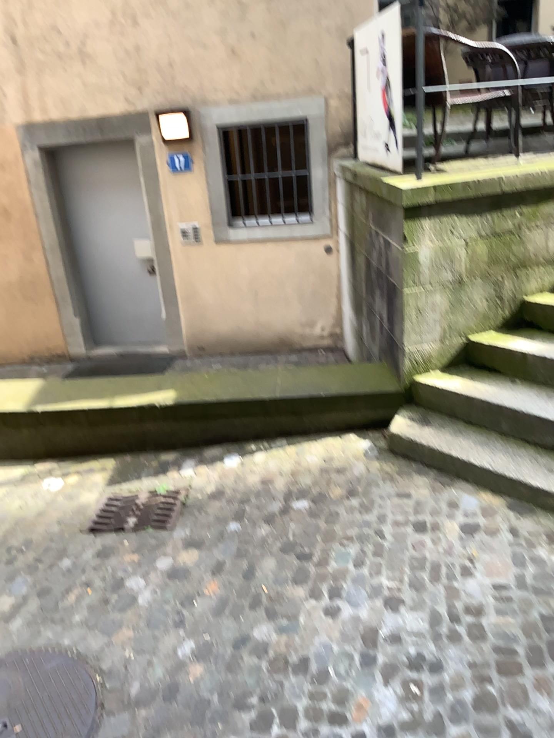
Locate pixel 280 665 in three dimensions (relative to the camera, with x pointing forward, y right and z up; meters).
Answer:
(2.29, 0.02, -1.13)

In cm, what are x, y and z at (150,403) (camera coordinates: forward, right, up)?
(389, -79, -27)

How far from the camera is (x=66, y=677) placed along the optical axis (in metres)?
2.35

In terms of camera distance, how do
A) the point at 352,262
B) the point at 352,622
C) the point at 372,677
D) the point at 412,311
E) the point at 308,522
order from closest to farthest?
the point at 372,677 < the point at 352,622 < the point at 308,522 < the point at 412,311 < the point at 352,262

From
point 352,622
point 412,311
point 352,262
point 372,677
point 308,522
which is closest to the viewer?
point 372,677

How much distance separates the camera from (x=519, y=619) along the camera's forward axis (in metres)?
2.33

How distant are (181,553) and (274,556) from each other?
46 cm

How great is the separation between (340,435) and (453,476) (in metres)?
0.77

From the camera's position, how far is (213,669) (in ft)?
7.58

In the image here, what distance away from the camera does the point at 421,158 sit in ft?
12.2

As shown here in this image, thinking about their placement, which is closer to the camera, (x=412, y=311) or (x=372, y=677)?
(x=372, y=677)

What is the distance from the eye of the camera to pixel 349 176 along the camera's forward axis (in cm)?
394

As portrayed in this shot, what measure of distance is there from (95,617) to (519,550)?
72.5 inches

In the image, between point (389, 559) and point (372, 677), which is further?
point (389, 559)

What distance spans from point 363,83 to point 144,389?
2.35 metres

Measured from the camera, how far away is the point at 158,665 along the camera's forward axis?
236 cm

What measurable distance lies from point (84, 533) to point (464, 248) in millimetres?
2626

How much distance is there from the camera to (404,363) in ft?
12.4

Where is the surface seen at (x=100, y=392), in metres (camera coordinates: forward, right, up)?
(3.95, -1.12, -0.20)

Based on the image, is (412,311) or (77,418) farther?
(77,418)

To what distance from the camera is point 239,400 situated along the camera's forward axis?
388cm

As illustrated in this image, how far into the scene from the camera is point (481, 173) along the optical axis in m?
3.43

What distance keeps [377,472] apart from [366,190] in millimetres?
1704
